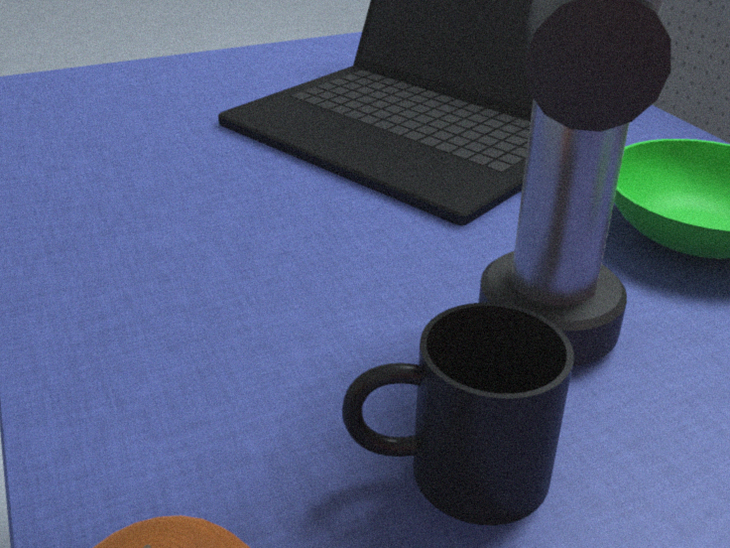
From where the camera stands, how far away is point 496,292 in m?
0.488

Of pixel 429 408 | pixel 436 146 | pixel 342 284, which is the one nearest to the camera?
pixel 429 408

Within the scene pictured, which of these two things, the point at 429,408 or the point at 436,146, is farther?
the point at 436,146

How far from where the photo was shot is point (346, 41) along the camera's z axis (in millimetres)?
1026

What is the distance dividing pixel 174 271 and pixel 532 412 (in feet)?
1.026

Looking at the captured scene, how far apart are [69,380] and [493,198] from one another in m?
0.351

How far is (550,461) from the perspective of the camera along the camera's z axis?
1.245ft

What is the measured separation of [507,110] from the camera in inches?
31.25

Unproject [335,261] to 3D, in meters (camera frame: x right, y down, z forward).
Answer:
(-0.021, -0.009, 0.581)

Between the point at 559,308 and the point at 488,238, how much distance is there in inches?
5.73

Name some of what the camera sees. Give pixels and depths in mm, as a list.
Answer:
- laptop (420, 94): 831 mm
- mug (471, 429): 352 mm
- bowl (696, 197): 651 mm

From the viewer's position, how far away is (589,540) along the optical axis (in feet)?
1.235

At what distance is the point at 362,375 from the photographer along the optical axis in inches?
14.66

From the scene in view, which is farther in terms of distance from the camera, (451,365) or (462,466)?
(451,365)

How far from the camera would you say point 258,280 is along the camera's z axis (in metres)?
0.560

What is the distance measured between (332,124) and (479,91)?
16.2 centimetres

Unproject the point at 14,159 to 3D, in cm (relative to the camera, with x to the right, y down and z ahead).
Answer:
(-31.9, -10.4, 72.3)

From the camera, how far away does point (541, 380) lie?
40.0cm
